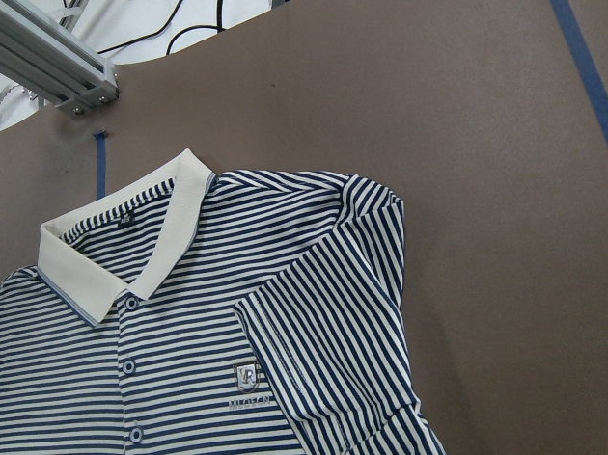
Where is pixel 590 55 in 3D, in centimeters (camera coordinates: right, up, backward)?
(18.5, 11.2, -28.6)

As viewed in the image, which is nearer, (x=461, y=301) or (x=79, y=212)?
(x=461, y=301)

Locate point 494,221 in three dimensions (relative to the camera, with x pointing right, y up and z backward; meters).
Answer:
(0.121, 0.004, -0.282)

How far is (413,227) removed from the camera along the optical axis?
0.991ft

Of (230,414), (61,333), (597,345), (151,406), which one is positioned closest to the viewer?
(597,345)

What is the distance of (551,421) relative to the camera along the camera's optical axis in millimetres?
244

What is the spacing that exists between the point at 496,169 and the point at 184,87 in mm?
282

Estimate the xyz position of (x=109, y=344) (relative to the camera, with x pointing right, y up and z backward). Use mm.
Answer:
(-160, -96, -368)

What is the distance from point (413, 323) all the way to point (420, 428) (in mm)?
63

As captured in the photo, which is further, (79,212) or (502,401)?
(79,212)

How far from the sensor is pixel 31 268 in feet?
1.348

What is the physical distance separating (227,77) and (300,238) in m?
0.173

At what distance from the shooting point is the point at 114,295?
37.0cm

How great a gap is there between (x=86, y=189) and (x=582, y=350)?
1.383ft

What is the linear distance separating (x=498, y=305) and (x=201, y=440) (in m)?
0.222

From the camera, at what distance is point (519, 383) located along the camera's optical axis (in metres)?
0.254

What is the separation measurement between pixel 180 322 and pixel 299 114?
0.623 feet

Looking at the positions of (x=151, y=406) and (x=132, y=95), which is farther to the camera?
(x=132, y=95)

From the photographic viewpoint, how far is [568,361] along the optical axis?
0.814 feet

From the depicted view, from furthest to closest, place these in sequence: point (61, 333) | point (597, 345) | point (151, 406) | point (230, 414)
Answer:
point (61, 333)
point (151, 406)
point (230, 414)
point (597, 345)

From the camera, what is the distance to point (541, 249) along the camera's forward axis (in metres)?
0.268

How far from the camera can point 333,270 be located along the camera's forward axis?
0.301 metres

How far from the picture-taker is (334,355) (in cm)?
29.1
